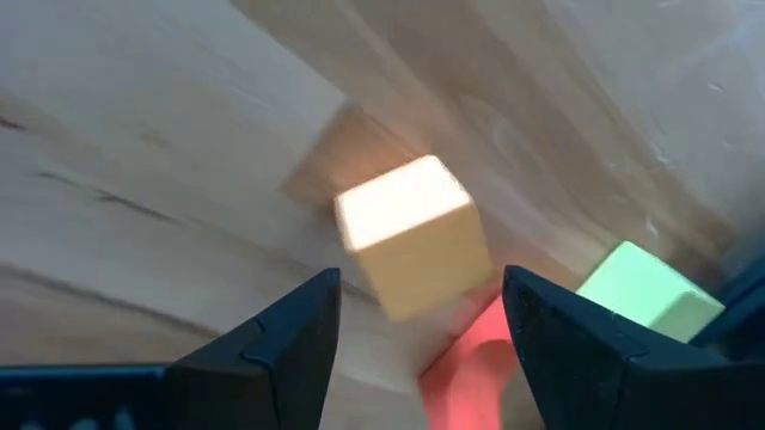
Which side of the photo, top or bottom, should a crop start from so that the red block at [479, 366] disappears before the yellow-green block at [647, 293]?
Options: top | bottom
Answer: bottom
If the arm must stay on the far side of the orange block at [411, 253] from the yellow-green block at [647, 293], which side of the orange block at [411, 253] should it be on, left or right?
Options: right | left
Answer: left
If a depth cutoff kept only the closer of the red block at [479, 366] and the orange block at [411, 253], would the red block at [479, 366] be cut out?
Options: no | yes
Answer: yes
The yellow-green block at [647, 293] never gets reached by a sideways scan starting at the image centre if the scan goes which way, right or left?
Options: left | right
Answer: left
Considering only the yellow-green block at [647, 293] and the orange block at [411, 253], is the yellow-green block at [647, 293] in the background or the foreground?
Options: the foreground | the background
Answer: the background
